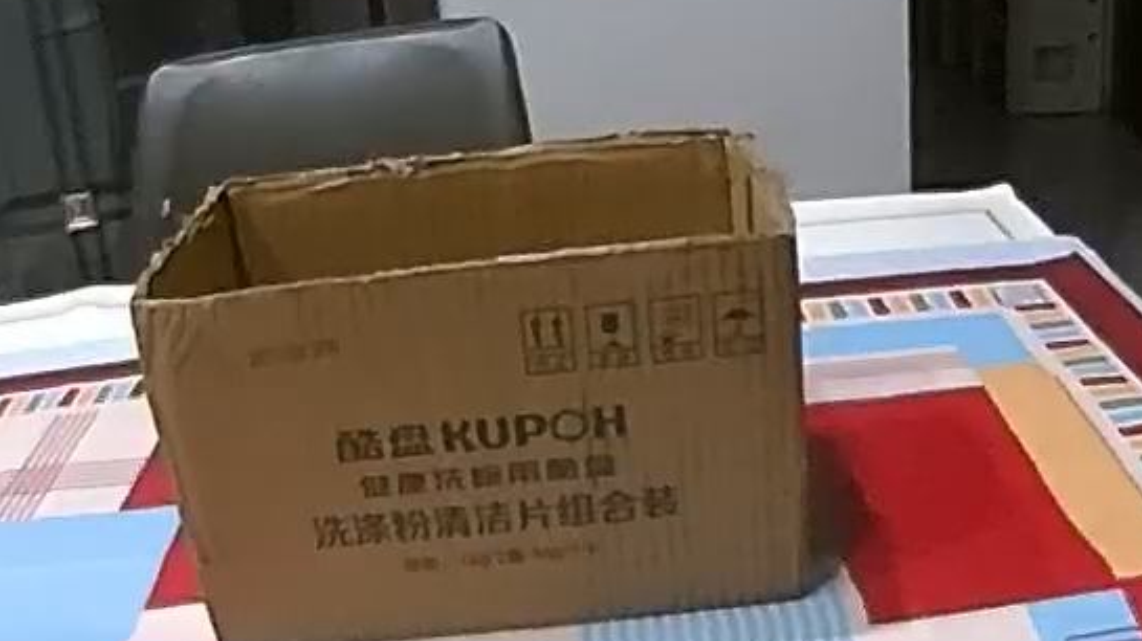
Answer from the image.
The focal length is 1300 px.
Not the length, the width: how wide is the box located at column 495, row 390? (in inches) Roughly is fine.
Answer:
9
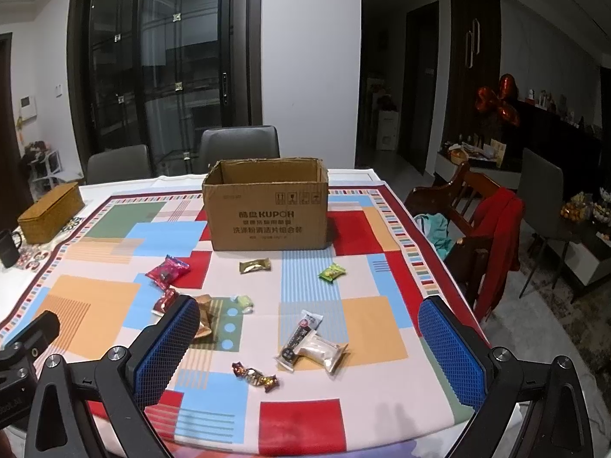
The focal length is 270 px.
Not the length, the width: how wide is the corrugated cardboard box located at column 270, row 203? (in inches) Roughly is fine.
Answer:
9
